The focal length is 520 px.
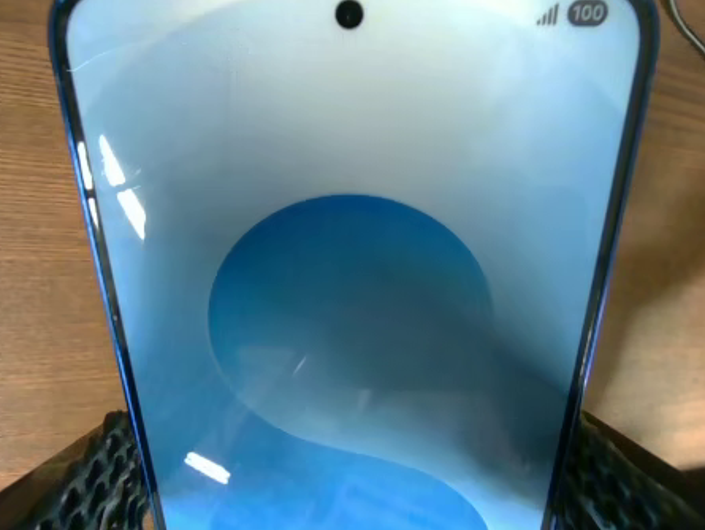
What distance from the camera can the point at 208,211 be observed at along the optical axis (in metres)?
0.07

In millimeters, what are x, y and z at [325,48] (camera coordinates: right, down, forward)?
(-3, -28, 67)

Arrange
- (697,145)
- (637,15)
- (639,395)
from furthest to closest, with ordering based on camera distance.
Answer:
1. (639,395)
2. (697,145)
3. (637,15)

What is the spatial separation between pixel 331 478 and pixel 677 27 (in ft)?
1.15

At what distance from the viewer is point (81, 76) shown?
6.8 centimetres

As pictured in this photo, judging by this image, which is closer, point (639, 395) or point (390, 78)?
point (390, 78)

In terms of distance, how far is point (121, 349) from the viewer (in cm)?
8.4

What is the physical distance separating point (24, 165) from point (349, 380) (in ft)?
0.70

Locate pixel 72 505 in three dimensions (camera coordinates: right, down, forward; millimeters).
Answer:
(-38, 33, 71)

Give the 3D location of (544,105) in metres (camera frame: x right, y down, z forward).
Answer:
(0.025, -0.021, 0.067)

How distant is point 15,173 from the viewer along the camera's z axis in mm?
227

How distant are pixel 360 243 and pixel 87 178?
0.131 feet

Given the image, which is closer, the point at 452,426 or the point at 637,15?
the point at 637,15

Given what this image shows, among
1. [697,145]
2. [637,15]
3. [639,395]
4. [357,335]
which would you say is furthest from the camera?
[639,395]

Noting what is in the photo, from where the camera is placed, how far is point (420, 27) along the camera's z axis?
0.07 metres

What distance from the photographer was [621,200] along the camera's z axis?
0.07 metres

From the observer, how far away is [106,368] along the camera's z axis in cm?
27.1

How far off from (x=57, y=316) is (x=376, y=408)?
224mm

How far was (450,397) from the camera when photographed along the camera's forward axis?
0.09 metres

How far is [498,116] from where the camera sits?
0.223 feet

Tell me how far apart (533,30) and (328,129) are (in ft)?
0.10

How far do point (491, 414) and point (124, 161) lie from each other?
2.74 inches

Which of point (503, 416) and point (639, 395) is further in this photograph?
point (639, 395)
